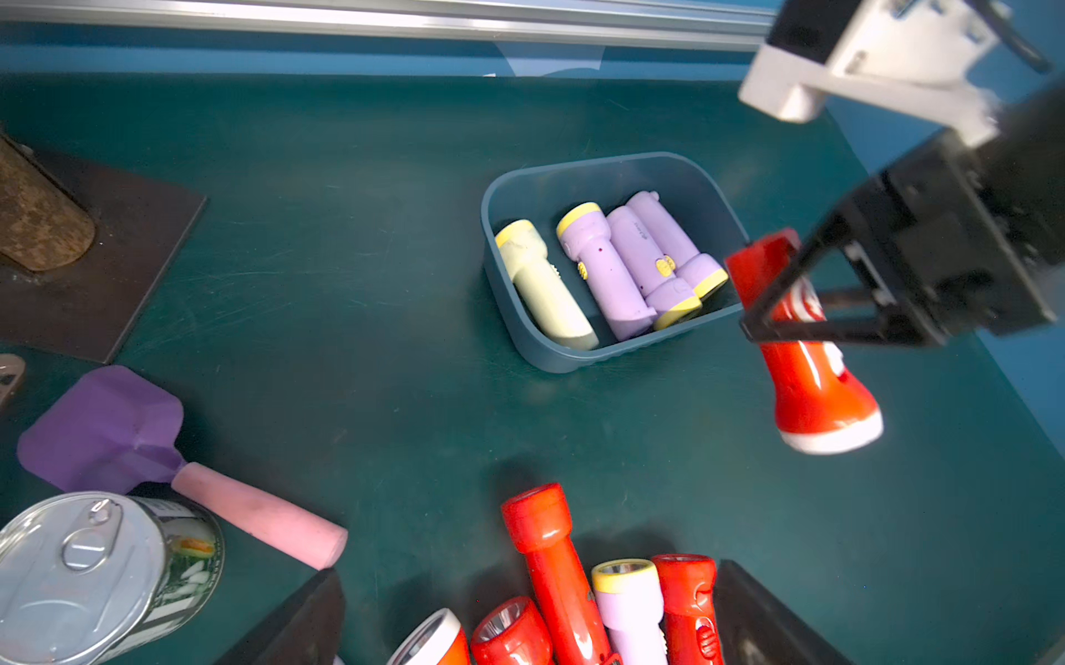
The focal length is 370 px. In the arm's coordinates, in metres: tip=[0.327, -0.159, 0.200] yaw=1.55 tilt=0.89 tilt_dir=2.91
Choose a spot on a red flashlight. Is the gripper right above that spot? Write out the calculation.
Red flashlight: at (538, 518)
Spot straight below the gripper: (462, 535)
Offset right in the image ≈ 0.045 m
Offset up in the image ≈ 0.011 m
Image right, in the arm's axes = (cos(yaw), sin(yaw)) = (cos(1.55), sin(1.55)) = (0.021, 1.000)
Image up, in the arm's axes = (-sin(yaw), cos(yaw)) = (-1.000, 0.021)
Move = offset right × image right + offset up × image up = 0.045 × (0.021, 1.000) + 0.011 × (-1.000, 0.021) = (-0.010, 0.045) m
New position = tip + move = (0.327, -0.159) + (-0.010, 0.045) = (0.317, -0.114) m
Length of the move = √((-0.010)² + 0.045²) = 0.046 m
Lined up (within 0.02 m)? 0.046 ≥ 0.02, so no
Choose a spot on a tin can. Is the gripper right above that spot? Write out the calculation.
Tin can: at (108, 562)
Spot straight below the gripper: (462, 535)
Offset right in the image ≈ -0.170 m
Offset up in the image ≈ -0.007 m
Image right, in the arm's axes = (cos(yaw), sin(yaw)) = (cos(1.55), sin(1.55)) = (0.021, 1.000)
Image up, in the arm's axes = (-sin(yaw), cos(yaw)) = (-1.000, 0.021)
Move = offset right × image right + offset up × image up = -0.170 × (0.021, 1.000) + (-0.007) × (-1.000, 0.021) = (0.003, -0.170) m
New position = tip + move = (0.327, -0.159) + (0.003, -0.170) = (0.330, -0.329) m
Length of the move = √(0.003² + (-0.170)²) = 0.170 m
Lined up (within 0.02 m)? 0.170 ≥ 0.02, so no
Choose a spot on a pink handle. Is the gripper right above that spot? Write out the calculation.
Pink handle: at (279, 522)
Spot straight below the gripper: (462, 535)
Offset right in the image ≈ -0.110 m
Offset up in the image ≈ 0.009 m
Image right, in the arm's axes = (cos(yaw), sin(yaw)) = (cos(1.55), sin(1.55)) = (0.021, 1.000)
Image up, in the arm's axes = (-sin(yaw), cos(yaw)) = (-1.000, 0.021)
Move = offset right × image right + offset up × image up = -0.110 × (0.021, 1.000) + 0.009 × (-1.000, 0.021) = (-0.011, -0.110) m
New position = tip + move = (0.327, -0.159) + (-0.011, -0.110) = (0.316, -0.269) m
Length of the move = √((-0.011)² + (-0.110)²) = 0.111 m
Lined up (within 0.02 m)? 0.111 ≥ 0.02, so no
